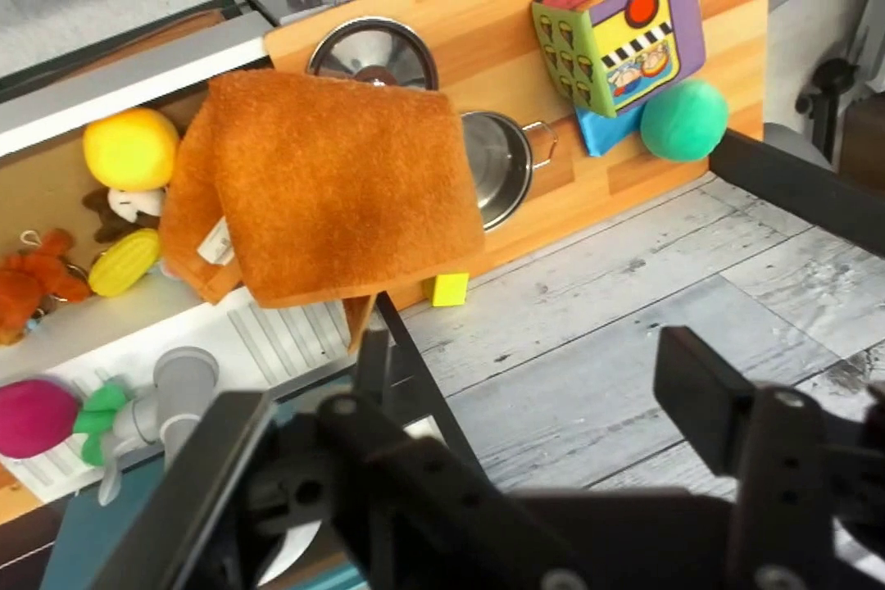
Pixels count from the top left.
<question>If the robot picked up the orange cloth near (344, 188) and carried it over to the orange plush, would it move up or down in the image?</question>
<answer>down</answer>
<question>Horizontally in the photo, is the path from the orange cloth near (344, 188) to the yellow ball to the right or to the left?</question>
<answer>left</answer>
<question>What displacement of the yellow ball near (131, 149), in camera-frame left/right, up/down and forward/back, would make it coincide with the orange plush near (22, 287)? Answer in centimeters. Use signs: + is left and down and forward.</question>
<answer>9.8, 9.8, 2.9</answer>
